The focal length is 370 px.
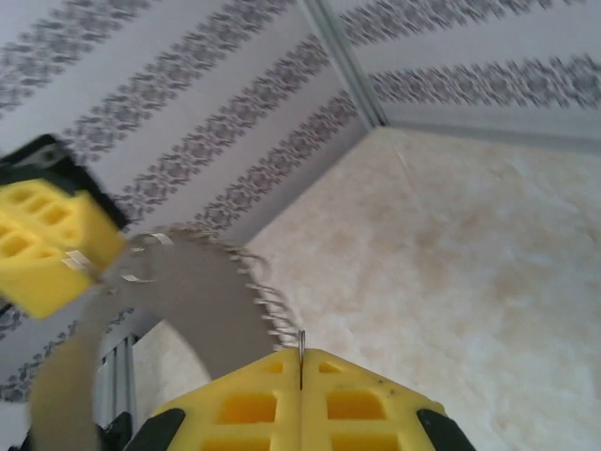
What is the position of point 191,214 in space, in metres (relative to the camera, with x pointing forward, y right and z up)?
(0.767, -0.228, 0.031)

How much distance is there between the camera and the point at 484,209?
48.9 centimetres

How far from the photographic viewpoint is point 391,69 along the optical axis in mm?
723

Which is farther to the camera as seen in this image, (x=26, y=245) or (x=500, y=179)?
(x=500, y=179)

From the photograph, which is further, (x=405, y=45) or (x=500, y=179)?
(x=405, y=45)

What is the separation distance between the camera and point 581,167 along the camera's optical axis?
448 millimetres

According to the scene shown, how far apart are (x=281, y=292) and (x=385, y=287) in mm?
185

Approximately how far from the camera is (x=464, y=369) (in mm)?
359

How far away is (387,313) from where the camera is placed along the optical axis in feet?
1.504

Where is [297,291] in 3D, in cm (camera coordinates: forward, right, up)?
(58.4, -0.6, -9.8)

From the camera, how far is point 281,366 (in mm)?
81

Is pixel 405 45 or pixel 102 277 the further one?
pixel 405 45

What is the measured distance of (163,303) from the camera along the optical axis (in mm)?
168

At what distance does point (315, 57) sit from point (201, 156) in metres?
0.316

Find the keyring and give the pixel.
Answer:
(202, 301)

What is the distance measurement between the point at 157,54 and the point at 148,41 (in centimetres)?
2.4

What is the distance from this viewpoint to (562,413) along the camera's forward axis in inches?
11.56

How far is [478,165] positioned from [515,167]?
55mm
